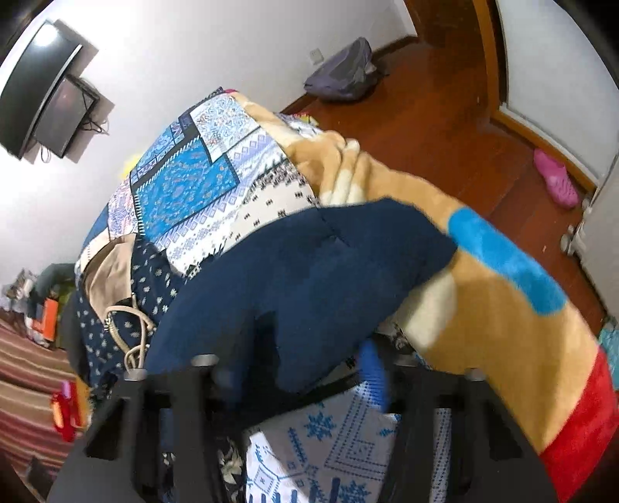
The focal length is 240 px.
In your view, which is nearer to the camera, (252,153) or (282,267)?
(282,267)

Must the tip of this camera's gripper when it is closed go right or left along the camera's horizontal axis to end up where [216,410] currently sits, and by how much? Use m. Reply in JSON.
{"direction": "left", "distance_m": 0.029}

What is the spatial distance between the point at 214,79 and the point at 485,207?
4.515 ft

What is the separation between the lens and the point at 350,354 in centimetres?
10.1

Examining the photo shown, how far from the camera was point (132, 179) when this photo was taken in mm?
493

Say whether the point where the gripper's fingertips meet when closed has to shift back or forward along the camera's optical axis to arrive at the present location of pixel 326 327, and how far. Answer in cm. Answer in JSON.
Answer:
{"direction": "back", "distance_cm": 2.6}

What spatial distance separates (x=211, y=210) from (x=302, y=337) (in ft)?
0.961

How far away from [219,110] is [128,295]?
458 millimetres

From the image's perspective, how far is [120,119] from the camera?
827mm

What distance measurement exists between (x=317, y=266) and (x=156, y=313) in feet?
0.791

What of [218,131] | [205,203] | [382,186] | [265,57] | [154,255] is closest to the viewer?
[382,186]

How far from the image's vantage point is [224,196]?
0.349 metres

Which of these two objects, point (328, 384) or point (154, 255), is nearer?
point (328, 384)

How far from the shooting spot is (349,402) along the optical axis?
0.098 meters

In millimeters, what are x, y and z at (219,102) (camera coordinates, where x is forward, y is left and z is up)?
(485, 208, 387)

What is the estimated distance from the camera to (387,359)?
0.260ft

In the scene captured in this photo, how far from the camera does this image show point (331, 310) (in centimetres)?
10.7

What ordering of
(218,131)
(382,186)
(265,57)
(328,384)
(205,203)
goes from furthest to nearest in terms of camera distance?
(265,57) → (218,131) → (205,203) → (382,186) → (328,384)

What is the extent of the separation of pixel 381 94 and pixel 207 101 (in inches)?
38.74

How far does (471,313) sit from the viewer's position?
0.112 metres

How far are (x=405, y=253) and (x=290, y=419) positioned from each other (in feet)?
0.340

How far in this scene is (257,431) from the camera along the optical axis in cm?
9.8

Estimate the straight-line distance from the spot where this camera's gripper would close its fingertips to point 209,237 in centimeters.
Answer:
22.3

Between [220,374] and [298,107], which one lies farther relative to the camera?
[298,107]

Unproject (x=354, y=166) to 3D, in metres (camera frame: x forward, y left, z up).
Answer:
(0.222, -0.052, 0.089)

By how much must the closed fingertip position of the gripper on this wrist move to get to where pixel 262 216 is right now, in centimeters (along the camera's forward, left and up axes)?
(6.8, 3.5, 7.0)

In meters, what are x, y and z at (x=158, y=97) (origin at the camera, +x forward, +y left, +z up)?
(0.869, 0.752, 0.827)
